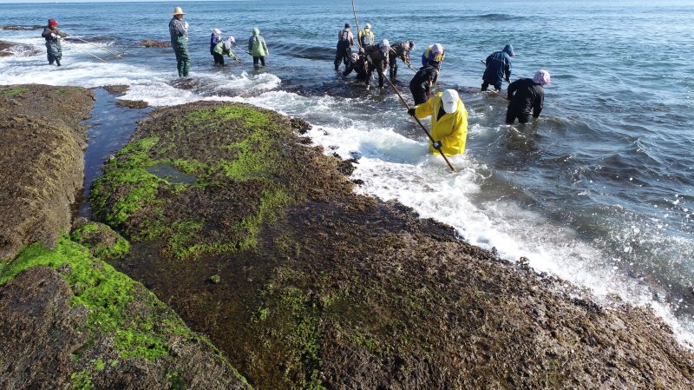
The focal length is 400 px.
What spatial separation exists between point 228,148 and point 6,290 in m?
4.60

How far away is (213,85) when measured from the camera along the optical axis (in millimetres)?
14336

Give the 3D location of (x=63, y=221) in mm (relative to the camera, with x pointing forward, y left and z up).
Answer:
(5328, 3757, -357)

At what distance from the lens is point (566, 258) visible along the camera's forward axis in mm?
5258

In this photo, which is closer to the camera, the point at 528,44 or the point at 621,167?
the point at 621,167

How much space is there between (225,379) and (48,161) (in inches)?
212

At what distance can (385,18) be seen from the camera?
155 ft

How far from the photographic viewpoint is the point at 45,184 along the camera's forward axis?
5785 mm

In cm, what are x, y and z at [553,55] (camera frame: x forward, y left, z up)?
(2056, -1055, 715)

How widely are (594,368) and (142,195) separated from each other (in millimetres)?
6101

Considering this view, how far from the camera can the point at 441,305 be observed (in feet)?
13.9

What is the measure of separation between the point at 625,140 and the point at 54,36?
68.5 feet

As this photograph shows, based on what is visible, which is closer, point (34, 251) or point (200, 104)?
point (34, 251)

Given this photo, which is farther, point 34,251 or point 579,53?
point 579,53

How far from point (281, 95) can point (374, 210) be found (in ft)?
27.3

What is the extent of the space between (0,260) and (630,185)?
970 centimetres

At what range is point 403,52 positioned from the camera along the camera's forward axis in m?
14.4

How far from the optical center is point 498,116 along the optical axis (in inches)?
446

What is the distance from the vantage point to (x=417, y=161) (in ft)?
26.1

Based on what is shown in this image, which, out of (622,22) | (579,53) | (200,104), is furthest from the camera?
(622,22)

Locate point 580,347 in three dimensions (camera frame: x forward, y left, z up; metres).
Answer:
(3.87, -2.25, -1.46)

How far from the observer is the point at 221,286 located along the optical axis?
4441mm

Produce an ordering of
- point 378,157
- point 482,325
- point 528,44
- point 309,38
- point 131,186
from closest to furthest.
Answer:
point 482,325 → point 131,186 → point 378,157 → point 528,44 → point 309,38
